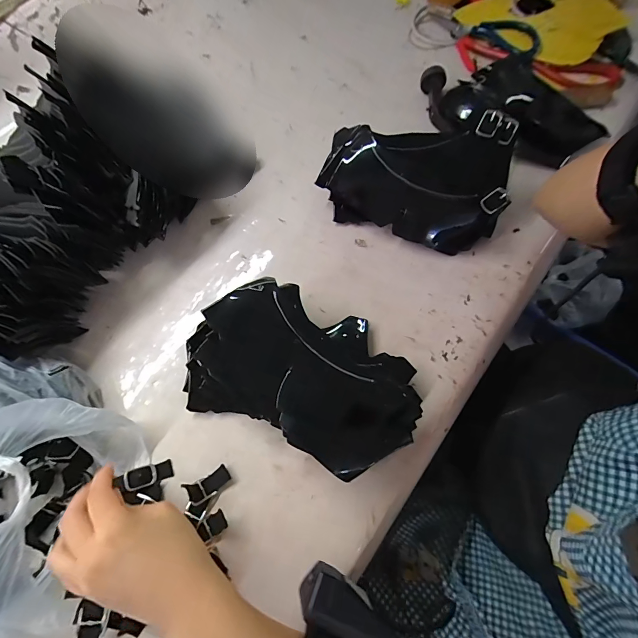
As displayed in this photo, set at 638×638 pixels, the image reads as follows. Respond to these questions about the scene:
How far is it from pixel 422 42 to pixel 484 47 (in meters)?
0.092

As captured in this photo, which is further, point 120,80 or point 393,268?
point 120,80

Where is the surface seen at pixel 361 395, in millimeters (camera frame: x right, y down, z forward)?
(36, 64, 295)

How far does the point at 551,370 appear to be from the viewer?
16.09 inches

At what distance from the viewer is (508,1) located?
1.741 feet

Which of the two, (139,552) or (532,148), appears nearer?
(139,552)

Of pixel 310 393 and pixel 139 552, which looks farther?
pixel 310 393

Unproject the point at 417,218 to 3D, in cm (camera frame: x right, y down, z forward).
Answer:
(11.9, -12.2, 41.7)

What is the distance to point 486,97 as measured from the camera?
47.4cm

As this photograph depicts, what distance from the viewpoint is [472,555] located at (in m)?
0.380

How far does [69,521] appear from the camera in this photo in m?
0.246

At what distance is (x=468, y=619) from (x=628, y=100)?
649mm

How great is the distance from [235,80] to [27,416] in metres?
0.551

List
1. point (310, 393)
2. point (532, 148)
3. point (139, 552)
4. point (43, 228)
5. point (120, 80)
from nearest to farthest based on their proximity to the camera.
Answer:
point (139, 552), point (310, 393), point (43, 228), point (532, 148), point (120, 80)

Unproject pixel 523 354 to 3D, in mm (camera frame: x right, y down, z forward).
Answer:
(264, 45, 448)

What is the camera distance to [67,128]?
33.1cm

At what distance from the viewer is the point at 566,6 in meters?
0.503

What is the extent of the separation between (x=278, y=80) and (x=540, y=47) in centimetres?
38.1

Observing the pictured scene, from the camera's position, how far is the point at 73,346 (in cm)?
38.0

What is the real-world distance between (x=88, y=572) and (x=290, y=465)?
15.8 centimetres

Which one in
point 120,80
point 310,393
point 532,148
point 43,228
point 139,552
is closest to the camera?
point 139,552

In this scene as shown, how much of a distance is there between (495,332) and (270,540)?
0.967 ft

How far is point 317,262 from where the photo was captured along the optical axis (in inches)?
15.97
